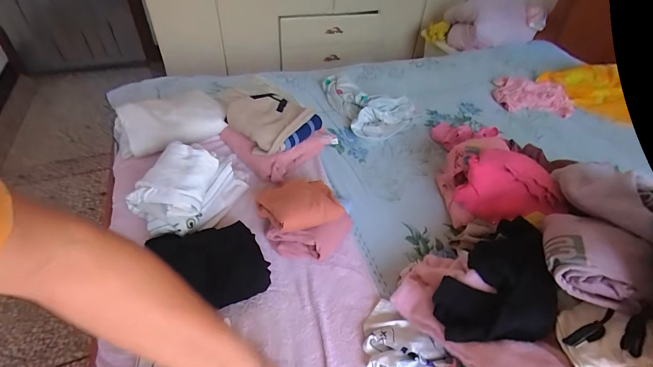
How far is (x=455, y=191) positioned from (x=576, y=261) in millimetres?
339

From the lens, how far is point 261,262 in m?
0.741

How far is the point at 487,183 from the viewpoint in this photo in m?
0.832

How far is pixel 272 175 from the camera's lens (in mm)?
956

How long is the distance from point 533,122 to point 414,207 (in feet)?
2.900

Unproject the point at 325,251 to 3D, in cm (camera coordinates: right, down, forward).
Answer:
(-0.2, 15.6, 74.7)

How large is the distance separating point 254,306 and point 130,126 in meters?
0.650

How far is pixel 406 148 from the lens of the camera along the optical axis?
1.158m

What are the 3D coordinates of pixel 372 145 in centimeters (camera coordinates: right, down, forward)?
(16.7, -13.8, 118.1)

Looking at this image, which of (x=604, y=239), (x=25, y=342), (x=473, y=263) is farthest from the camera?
(x=25, y=342)

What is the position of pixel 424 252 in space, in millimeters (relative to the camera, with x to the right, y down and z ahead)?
(251, 177, 839)

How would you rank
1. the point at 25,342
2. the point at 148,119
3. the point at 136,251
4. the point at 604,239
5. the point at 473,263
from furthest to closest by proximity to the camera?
the point at 25,342 > the point at 148,119 > the point at 473,263 > the point at 604,239 > the point at 136,251

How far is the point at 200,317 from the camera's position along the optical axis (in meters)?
0.327

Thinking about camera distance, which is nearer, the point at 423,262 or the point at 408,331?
the point at 408,331

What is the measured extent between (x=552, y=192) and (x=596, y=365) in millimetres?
414

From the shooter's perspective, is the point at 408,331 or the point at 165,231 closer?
the point at 408,331

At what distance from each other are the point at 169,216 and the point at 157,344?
48.6cm

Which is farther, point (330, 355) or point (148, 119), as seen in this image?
point (148, 119)

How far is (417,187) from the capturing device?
97.1 centimetres

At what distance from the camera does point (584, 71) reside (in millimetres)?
1652

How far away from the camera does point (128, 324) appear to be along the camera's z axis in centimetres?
30.5

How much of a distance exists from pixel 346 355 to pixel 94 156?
205.1 cm

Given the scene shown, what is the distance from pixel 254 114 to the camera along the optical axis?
1.024 m
